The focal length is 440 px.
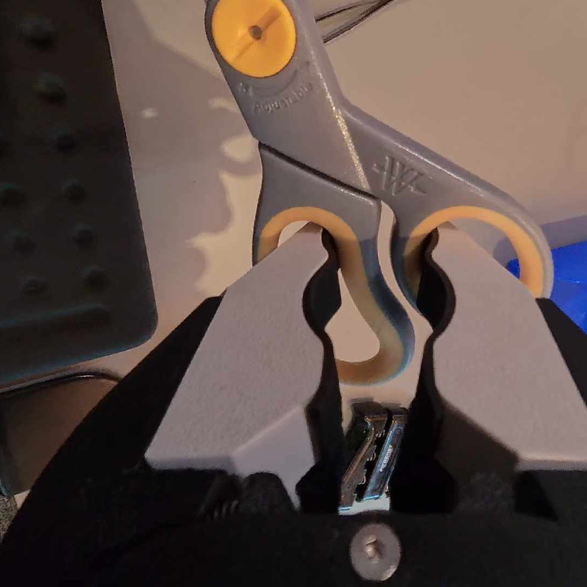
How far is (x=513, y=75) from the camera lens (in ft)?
0.991

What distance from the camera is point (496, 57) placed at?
0.957ft

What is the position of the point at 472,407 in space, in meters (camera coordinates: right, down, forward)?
(0.029, 0.018, 0.068)

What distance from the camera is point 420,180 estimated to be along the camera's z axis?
10.1cm

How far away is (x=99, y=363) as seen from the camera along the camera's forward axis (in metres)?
0.275

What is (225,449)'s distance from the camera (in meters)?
0.069

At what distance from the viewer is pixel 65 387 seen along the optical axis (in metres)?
0.268

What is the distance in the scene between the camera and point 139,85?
23.0 cm

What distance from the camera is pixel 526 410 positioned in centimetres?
6.6

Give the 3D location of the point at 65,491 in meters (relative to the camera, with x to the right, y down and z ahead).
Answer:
(-0.029, 0.026, 0.069)

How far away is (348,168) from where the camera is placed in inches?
4.03
